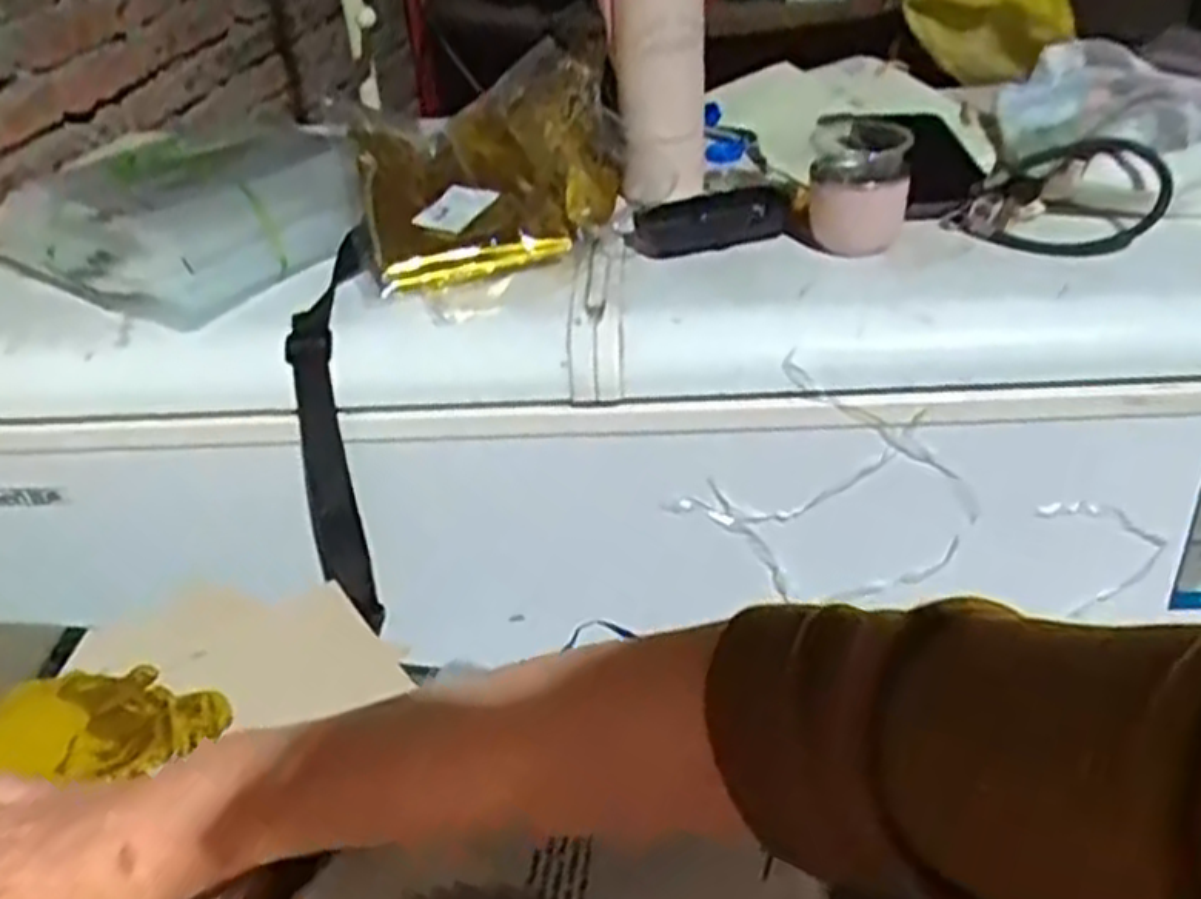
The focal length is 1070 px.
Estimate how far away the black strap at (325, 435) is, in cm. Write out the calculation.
Edges: (353, 230), (377, 632)
Actual span ≈ 28.6 cm
Span in pixels = √((377 − 353)² + (632 − 230)²) = 403 px
Depth = focal length × actual span / span in pixels = 1070 × 28.6 / 403 = 75.9 cm
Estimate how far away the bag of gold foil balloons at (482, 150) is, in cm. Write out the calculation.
Edges: (362, 203), (619, 121)
Actual span ≈ 19.8 cm
Span in pixels = √((619 − 362)² + (203 − 121)²) = 270 px
Depth = focal length × actual span / span in pixels = 1070 × 19.8 / 270 = 78.5 cm
